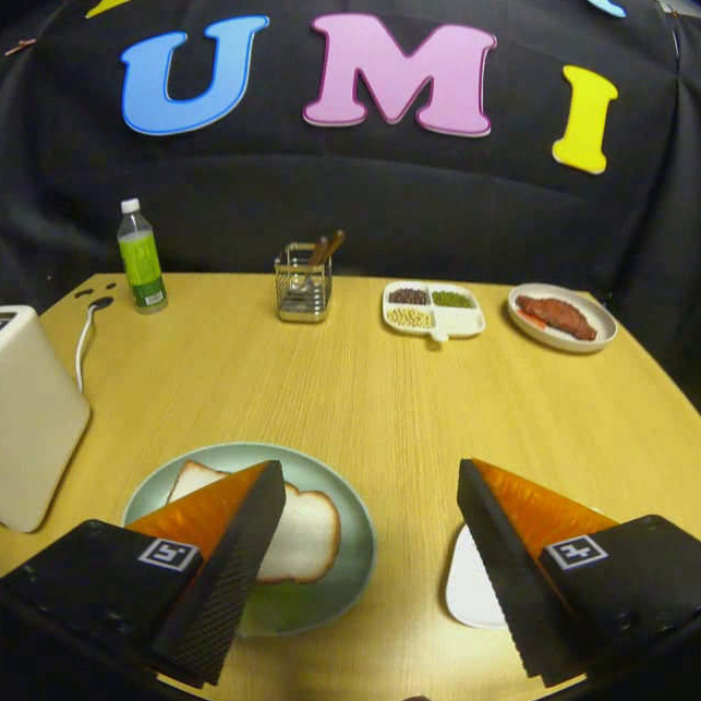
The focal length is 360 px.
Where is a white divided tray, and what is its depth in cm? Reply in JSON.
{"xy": [458, 322], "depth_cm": 52.4}
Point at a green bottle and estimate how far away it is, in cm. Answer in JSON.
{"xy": [133, 234], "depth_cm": 45.7}
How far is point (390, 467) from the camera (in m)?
0.310
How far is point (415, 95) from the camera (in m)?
0.508
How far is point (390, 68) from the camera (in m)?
0.471
